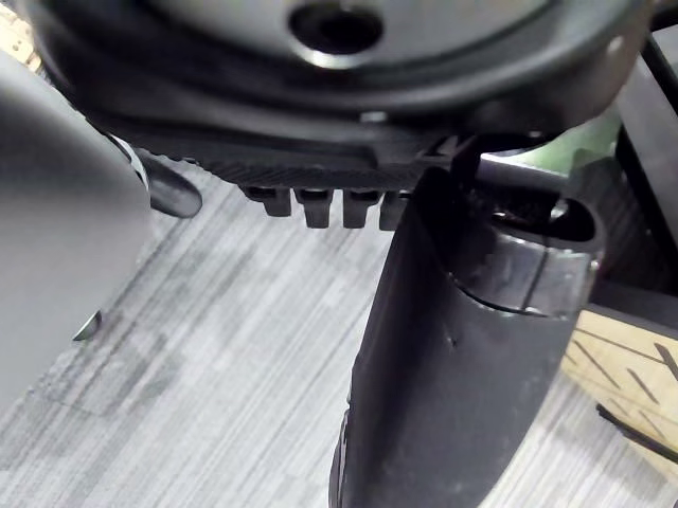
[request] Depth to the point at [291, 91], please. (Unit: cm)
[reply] 4.5 cm, roughly.
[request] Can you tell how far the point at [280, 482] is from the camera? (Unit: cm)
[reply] Roughly 77.9 cm.
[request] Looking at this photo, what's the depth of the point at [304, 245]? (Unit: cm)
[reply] 65.0 cm.
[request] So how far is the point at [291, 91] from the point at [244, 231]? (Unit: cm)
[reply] Around 60.0 cm, point to point.
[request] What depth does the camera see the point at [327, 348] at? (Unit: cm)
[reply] 72.9 cm, roughly.
